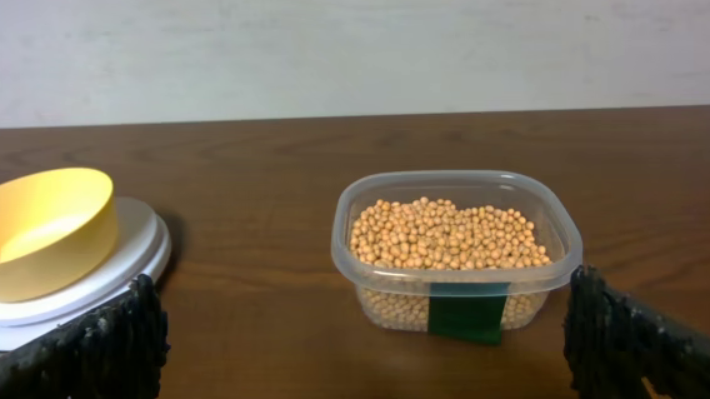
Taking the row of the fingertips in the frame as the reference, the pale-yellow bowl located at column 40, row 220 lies above it.
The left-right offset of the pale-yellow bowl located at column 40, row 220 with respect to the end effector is 266mm to the left.
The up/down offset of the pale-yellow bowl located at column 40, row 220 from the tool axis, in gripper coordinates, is 103mm down.
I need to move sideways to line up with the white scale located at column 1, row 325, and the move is 242mm to the left.
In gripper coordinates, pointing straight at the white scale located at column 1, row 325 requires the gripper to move down.
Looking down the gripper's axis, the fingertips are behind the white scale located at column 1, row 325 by 132mm.
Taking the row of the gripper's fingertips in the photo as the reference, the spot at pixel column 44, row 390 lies below it.
